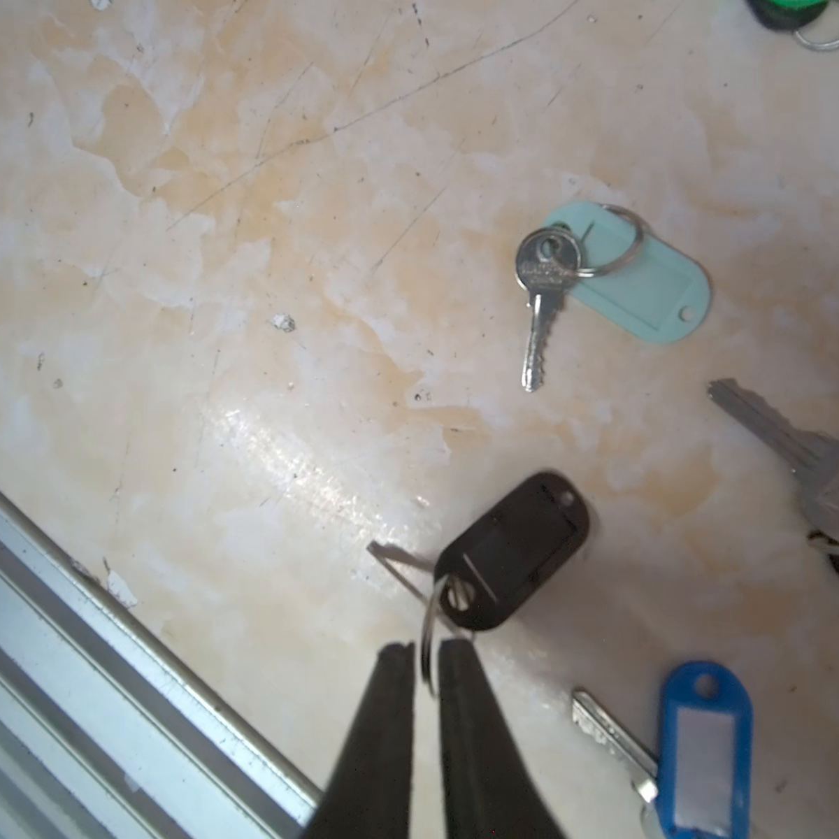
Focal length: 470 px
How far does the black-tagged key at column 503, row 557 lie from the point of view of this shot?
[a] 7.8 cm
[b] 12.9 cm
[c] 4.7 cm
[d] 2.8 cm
b
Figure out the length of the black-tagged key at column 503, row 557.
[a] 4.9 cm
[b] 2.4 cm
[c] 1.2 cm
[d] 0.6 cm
a
